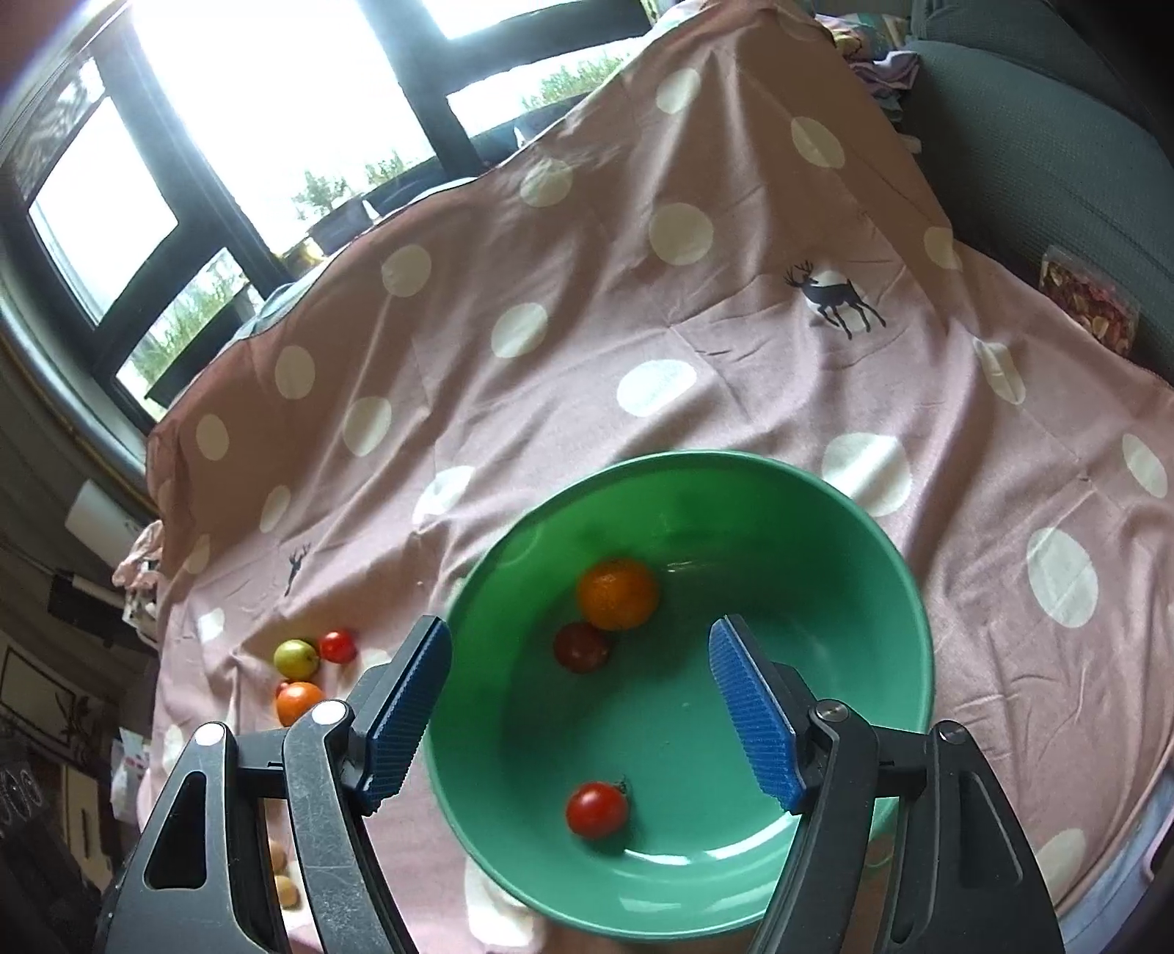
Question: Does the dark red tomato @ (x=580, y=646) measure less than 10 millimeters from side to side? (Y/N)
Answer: N.

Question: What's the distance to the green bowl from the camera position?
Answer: Approximately 163 millimeters.

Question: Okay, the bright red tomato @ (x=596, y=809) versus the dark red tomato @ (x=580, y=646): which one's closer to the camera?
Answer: The bright red tomato.

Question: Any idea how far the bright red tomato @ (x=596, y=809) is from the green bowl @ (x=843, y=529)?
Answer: Approximately 162 millimeters.

